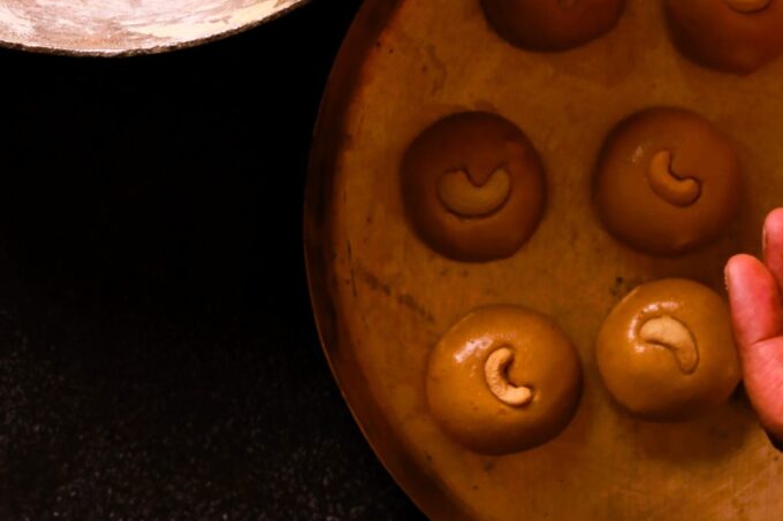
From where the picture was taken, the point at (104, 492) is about 54.2 cm away.
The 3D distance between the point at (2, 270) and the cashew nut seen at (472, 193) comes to 16.0 cm.
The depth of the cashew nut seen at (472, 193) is 50.9 cm.
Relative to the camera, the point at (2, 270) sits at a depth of 54.8 cm.
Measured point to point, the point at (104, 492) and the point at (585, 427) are 15.7 cm apart.
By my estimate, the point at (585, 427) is 52.6 cm from the camera.
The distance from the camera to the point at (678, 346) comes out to 50.1 cm.
